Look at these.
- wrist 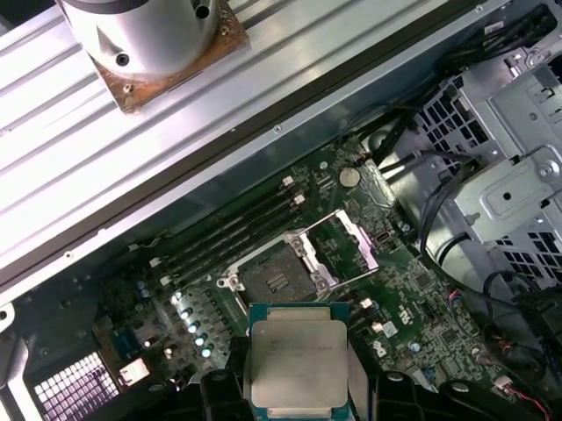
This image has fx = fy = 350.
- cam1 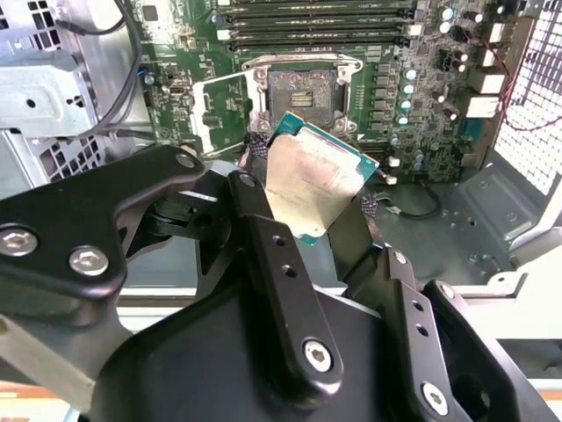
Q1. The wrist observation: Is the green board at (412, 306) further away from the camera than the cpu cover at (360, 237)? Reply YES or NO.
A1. YES

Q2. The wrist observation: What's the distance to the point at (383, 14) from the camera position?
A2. Approx. 377 millimeters

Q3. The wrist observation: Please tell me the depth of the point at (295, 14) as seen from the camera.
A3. Approx. 379 millimeters

